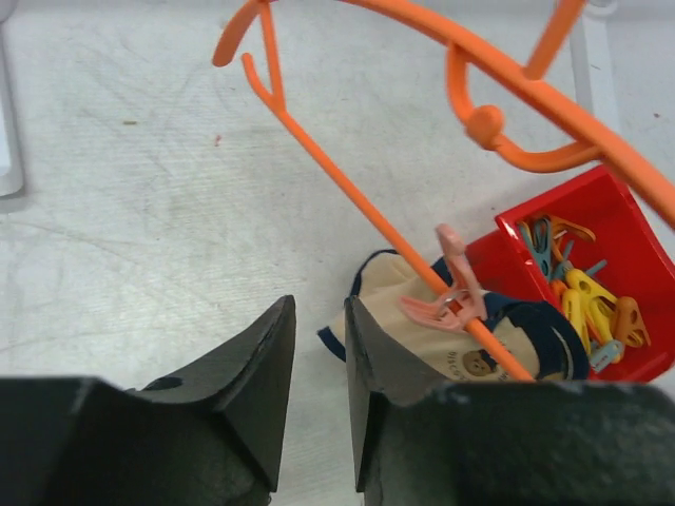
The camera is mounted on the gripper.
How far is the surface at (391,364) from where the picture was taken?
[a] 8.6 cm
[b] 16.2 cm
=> a
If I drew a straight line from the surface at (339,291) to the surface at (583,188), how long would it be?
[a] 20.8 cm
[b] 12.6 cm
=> a
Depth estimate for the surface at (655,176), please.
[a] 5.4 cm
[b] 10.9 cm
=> b
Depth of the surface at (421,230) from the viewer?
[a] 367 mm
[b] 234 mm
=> a
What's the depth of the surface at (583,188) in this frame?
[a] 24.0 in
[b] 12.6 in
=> b
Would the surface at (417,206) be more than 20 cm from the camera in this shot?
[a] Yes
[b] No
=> a
